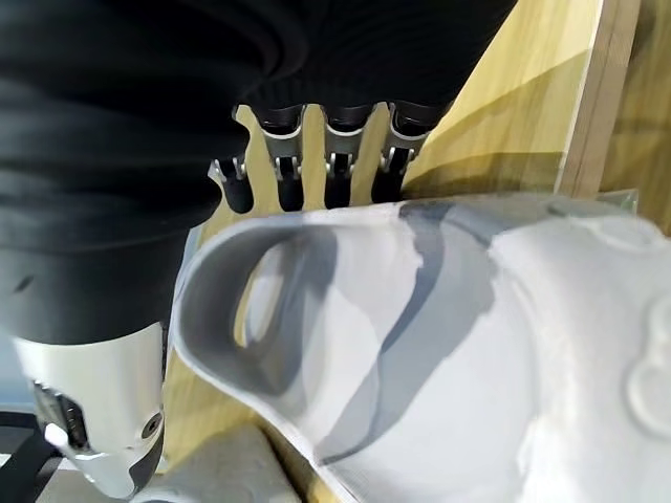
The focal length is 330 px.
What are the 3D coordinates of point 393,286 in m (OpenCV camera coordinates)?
(0.025, 0.006, 0.112)

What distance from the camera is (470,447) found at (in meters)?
0.092

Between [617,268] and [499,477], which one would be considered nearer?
[617,268]

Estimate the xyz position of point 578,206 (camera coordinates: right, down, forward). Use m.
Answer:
(0.055, -0.013, 0.070)

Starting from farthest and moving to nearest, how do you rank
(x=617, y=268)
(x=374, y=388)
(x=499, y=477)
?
1. (x=374, y=388)
2. (x=499, y=477)
3. (x=617, y=268)

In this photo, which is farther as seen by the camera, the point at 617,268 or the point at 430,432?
the point at 430,432

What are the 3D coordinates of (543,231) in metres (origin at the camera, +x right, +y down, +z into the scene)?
(0.045, -0.007, 0.067)

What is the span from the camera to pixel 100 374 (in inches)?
2.57

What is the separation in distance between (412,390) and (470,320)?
3.2 cm

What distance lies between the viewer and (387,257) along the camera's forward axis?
0.366 feet

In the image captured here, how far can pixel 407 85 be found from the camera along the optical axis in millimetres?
72

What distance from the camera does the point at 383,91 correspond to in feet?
0.242

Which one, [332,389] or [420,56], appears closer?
[420,56]

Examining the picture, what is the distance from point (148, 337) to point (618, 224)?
97 millimetres

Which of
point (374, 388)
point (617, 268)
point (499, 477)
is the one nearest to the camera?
point (617, 268)

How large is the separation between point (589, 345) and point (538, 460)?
27 mm

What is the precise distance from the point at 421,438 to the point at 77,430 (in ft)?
0.301

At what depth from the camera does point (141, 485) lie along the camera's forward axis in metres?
0.090

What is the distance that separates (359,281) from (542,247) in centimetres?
6.6

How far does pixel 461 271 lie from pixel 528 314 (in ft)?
0.078

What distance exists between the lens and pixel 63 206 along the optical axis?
0.048 meters

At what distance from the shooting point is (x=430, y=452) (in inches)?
3.97

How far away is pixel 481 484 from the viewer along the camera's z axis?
0.289 feet
